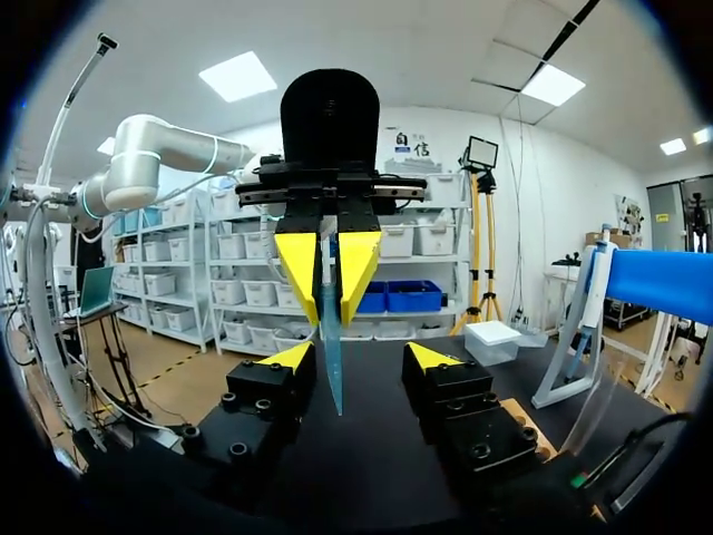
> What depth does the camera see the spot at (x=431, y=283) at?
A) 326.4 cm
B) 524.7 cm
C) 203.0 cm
C
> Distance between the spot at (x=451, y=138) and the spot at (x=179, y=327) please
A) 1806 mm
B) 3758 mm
B
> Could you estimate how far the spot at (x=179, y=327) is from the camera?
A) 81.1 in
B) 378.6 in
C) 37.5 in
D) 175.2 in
A
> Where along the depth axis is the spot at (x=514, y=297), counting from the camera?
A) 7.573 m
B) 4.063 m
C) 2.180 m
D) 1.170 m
C
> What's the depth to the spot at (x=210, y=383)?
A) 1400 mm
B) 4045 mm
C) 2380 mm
A
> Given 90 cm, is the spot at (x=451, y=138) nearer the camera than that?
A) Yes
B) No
B
